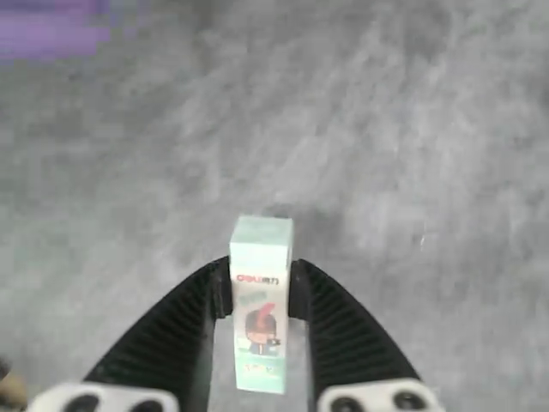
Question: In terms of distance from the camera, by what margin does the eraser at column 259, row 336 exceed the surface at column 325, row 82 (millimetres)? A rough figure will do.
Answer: 24 mm more distance.

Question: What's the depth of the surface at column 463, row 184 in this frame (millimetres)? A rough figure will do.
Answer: 112 mm, roughly.

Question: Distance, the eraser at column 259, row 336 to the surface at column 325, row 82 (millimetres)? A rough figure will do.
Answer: Straight line: 81 mm.

